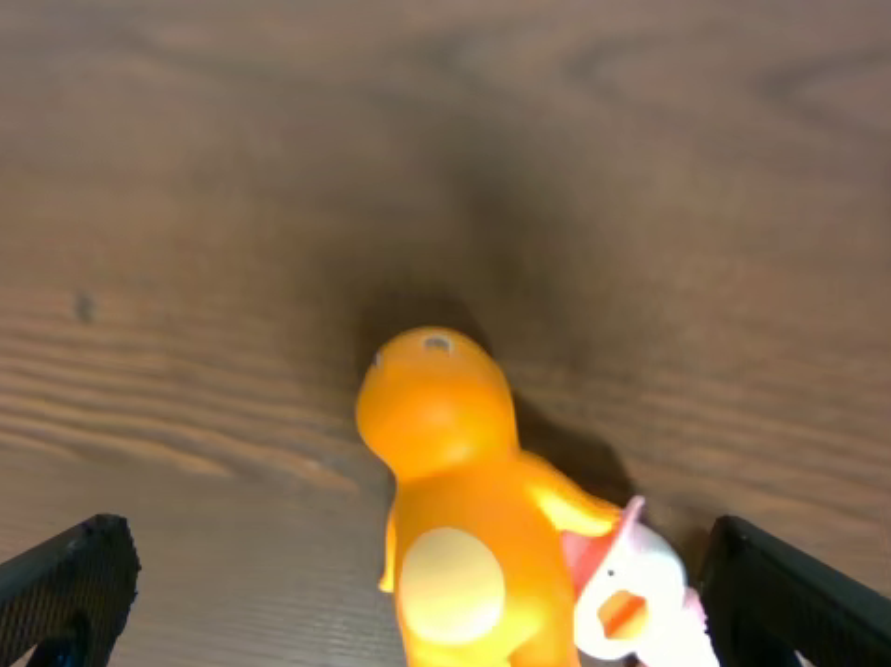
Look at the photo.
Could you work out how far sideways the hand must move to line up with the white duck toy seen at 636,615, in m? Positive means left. -0.083
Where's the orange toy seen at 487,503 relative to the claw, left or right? right
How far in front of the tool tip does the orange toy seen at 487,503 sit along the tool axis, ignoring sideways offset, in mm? 96
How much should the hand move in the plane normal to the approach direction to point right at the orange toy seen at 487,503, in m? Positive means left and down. [-0.029, 0.076]
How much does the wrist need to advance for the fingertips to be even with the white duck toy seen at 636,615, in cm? 7.9
